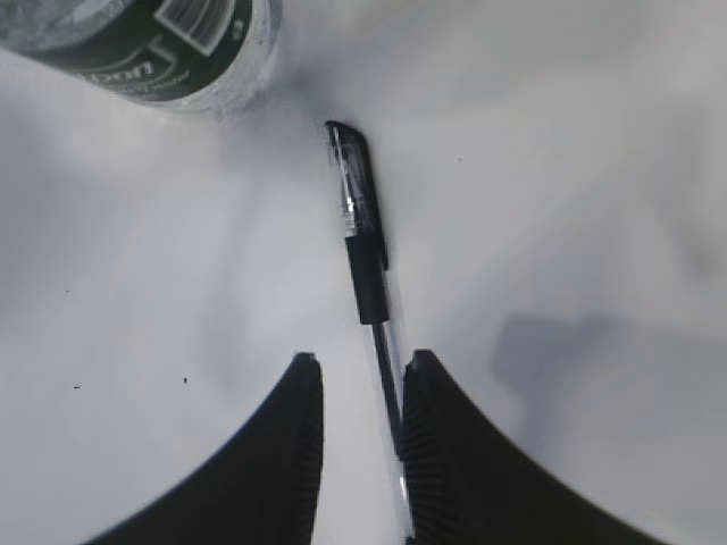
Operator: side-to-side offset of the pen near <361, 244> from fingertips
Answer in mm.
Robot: 2 mm right.
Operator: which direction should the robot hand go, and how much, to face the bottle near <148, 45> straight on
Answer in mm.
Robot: 49 mm left, 63 mm up.
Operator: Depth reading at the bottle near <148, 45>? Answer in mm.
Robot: Around 132 mm.
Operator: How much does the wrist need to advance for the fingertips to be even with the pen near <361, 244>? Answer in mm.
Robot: Around 69 mm.
